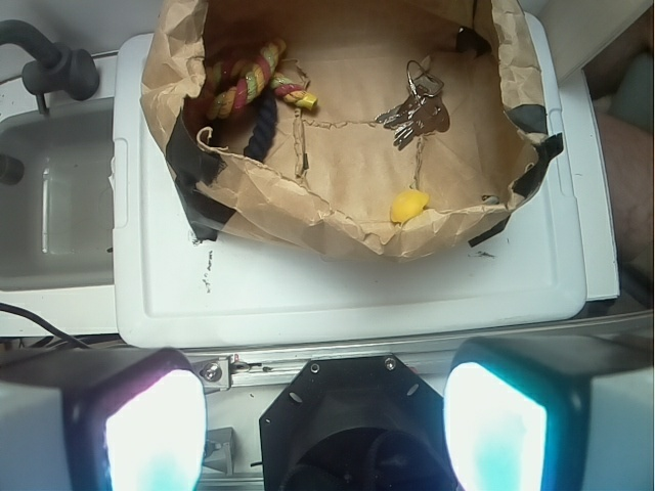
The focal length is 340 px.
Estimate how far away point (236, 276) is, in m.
0.291
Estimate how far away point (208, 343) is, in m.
0.287
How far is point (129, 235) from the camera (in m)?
0.295
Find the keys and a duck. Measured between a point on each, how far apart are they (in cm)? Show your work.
Keys: pixel (416, 110), depth ≈ 29.2 cm
Duck: pixel (409, 206), depth ≈ 26.8 cm
Gap in the image plane ≈ 8.8 cm
Depth gap = 29.2 - 26.8 = 2.4 cm
Total distance = √(gap in the image plane² + depth gap²) = √(8.8² + 2.4²) = 9.1 cm
